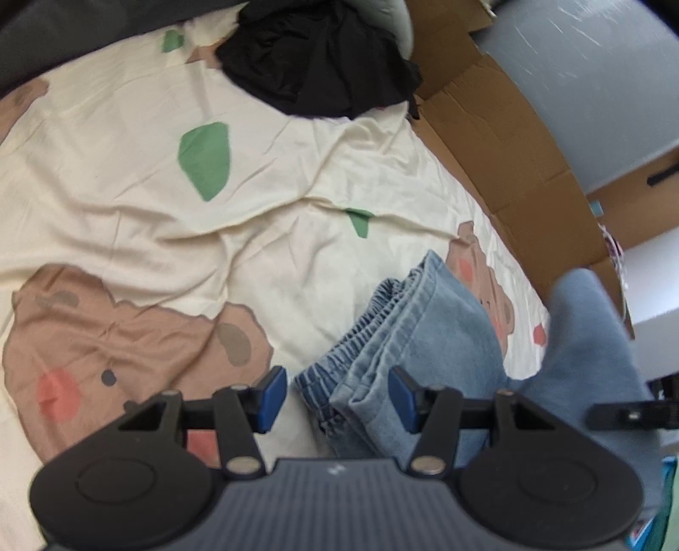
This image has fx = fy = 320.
From this vantage point, how far off is pixel 293,359 (centimetres)? Reply in plain English.

About 25 cm from the camera.

what is distance of pixel 346,240 to the camera
Answer in centimetres. Reply in plain English.

Roughly 31 cm.

Pixel 548,243 or pixel 424,278, which one's closer? Reply in plain English.

Pixel 424,278 is closer to the camera.

Give me the depth of pixel 128,351. Answer in centimetres. Reply in plain English.

Estimated at 17 cm.

Does the camera see pixel 562,163 from a shorter distance than pixel 272,68? Yes or no?

No.

